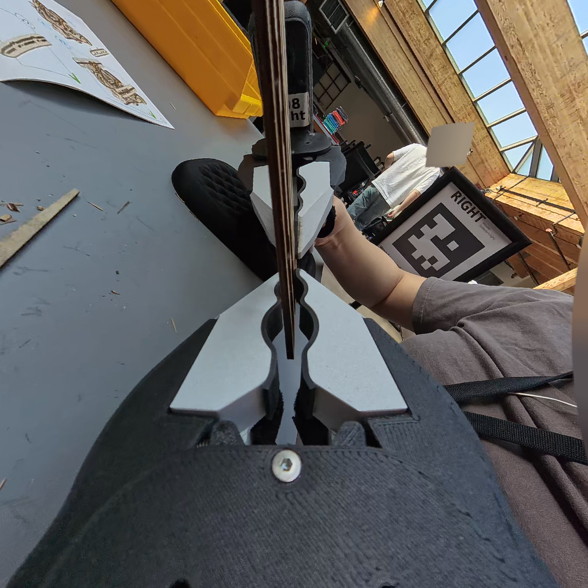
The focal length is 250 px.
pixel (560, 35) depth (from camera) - 2.796 m
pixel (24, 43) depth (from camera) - 0.168 m
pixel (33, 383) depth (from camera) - 0.091 m
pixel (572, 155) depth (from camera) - 3.294 m
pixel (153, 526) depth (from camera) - 0.043 m
